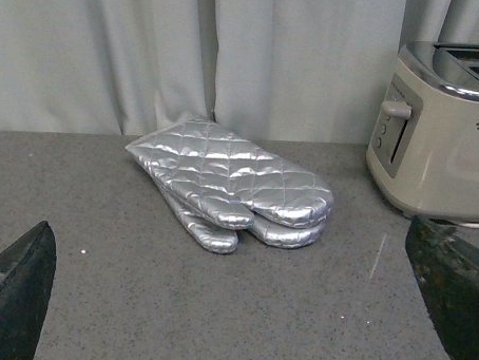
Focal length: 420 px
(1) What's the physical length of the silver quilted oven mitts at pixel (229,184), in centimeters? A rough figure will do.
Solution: 28cm
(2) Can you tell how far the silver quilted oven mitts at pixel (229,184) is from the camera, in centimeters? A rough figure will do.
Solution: 54cm
